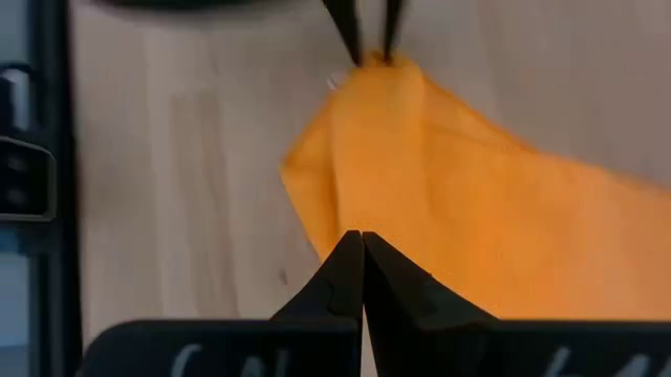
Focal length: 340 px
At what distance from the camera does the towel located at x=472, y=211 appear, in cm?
approx. 21.7 centimetres
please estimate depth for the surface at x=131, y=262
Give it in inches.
approx. 8.1 inches
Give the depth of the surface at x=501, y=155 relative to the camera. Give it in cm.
approx. 22.3 centimetres
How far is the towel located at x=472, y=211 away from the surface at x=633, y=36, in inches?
approx. 6.9 inches
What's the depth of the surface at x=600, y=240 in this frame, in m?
approx. 0.222 metres
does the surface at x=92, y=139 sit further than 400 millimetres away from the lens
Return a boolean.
false
